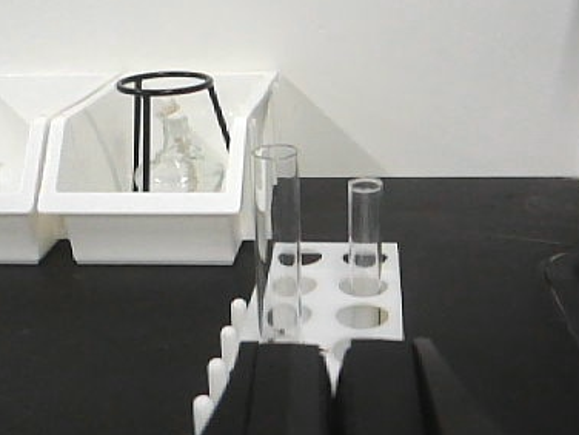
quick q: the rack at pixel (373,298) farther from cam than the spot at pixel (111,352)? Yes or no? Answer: no
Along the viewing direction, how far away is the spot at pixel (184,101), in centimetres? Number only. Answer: 65.1
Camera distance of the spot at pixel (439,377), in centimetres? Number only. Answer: 10.3
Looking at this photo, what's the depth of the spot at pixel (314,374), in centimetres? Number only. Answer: 10.3
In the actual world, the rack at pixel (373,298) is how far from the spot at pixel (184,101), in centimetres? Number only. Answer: 35.6
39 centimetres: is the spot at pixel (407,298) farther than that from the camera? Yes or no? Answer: yes
